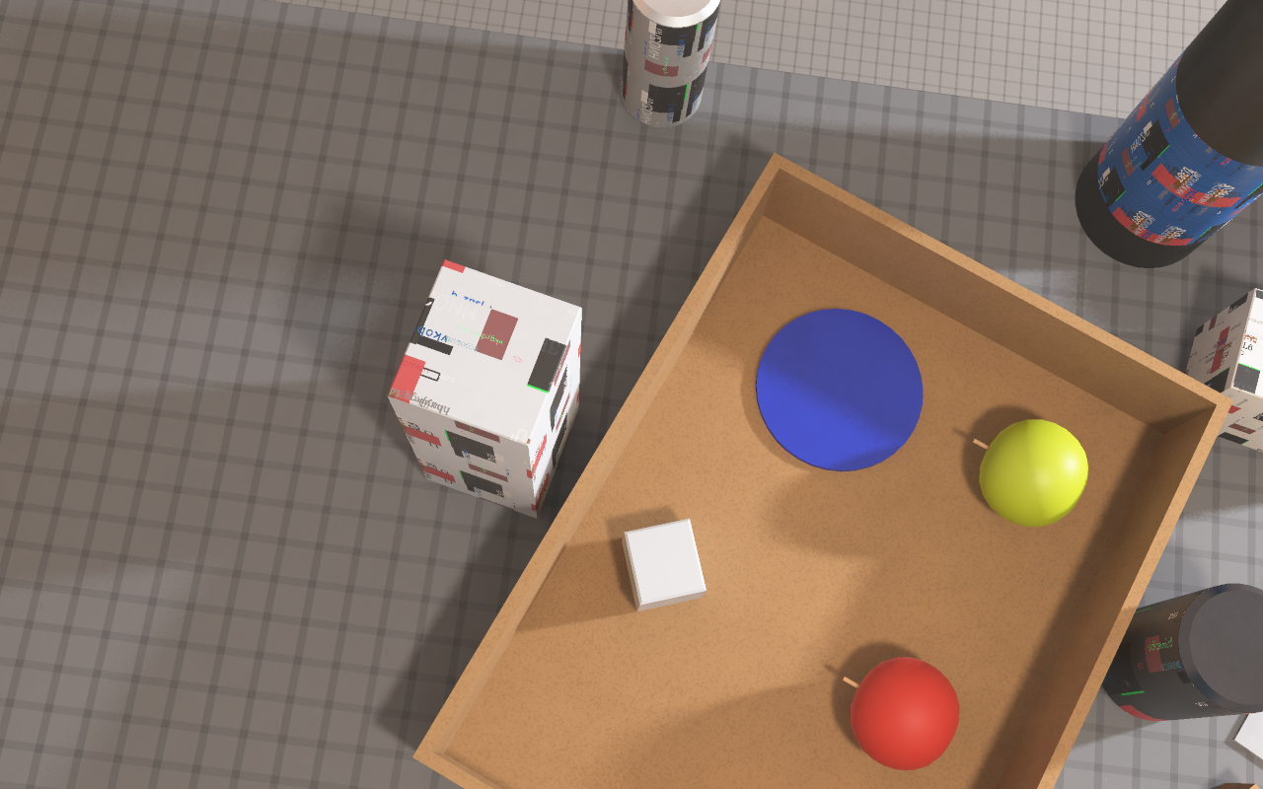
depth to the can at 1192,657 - 70.1 cm
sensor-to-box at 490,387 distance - 64.8 cm
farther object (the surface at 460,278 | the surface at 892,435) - the surface at 892,435
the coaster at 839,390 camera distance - 85.1 cm
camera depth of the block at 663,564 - 78.4 cm
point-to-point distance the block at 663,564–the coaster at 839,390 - 16.3 cm
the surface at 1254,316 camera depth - 79.9 cm
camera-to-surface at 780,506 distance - 83.4 cm
